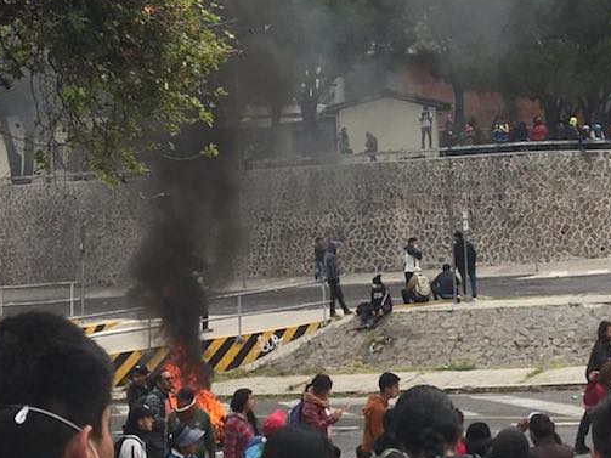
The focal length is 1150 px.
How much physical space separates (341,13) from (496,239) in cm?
899

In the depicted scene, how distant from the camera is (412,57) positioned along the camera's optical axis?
39.8 m

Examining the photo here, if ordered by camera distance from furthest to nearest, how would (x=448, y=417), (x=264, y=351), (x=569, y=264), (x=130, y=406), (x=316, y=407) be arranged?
(x=569, y=264) > (x=264, y=351) > (x=130, y=406) > (x=316, y=407) > (x=448, y=417)

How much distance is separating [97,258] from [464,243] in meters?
18.0

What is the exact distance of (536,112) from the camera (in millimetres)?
43578

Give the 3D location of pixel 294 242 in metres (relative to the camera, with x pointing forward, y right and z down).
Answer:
(34.42, -0.32, 0.40)

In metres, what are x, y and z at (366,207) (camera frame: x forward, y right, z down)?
(33.81, 1.80, -0.65)

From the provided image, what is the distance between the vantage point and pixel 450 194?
33262mm

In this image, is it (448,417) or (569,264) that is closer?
(448,417)

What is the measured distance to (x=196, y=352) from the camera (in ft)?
61.5

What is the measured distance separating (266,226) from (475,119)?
11.2m

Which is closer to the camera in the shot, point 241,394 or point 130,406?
point 241,394

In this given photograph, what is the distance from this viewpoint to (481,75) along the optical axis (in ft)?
123

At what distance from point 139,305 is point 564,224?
1377cm

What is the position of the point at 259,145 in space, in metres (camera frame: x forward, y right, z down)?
(33.60, -1.35, -2.46)

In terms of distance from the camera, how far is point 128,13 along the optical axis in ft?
32.2

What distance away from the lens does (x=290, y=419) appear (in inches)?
302

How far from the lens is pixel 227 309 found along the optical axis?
23.7 m

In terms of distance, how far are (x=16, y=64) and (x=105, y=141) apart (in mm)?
1232

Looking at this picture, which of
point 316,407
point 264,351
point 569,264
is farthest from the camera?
point 569,264

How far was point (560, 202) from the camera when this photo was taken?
32.3 meters

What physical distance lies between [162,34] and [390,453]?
632 cm

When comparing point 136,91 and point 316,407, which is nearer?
point 316,407
